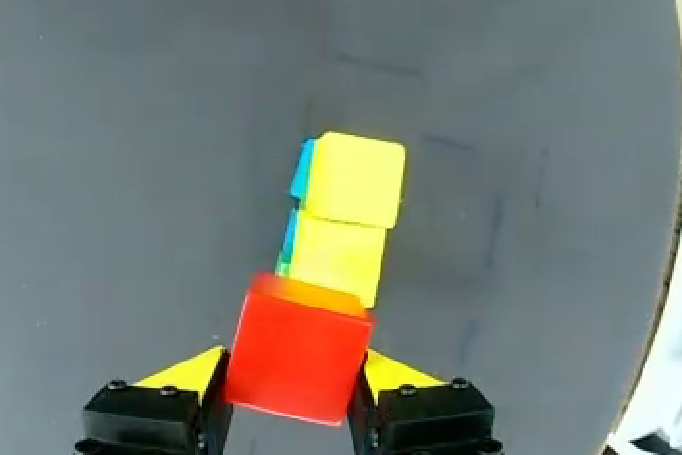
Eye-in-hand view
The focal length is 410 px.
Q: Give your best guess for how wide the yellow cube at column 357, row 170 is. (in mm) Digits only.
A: 32
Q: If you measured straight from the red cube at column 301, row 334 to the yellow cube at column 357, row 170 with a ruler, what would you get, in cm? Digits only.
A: 6.9
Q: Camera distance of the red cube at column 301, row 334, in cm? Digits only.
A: 8.8
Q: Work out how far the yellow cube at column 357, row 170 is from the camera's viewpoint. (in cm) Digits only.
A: 14.0
